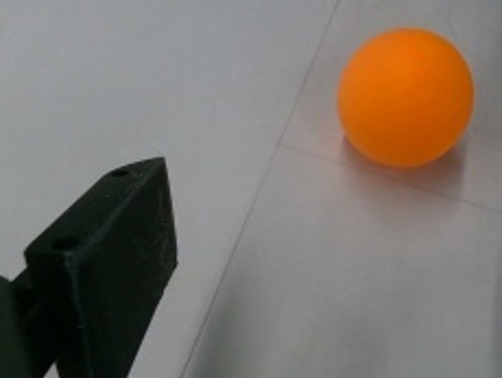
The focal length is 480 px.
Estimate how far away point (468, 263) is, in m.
0.143
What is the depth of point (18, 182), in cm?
14.2
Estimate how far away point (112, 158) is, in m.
0.149
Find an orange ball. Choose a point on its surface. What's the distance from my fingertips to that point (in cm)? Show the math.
Where the fingertips would meet: at (336, 209), depth: about 10.8 cm
Orange ball: at (407, 81), depth: about 12.6 cm
Ahead = object depth - fingertip depth = 12.6 - 10.8 = 1.8 cm
Right of the fingertips: about 2.0 cm
Down from the fingertips: about -3.5 cm
Distance = sqrt(ahead^2 + right^2 + down^2) = sqrt(1.8^2 + 2.0^2 + (-3.5)^2) = 4.4 cm
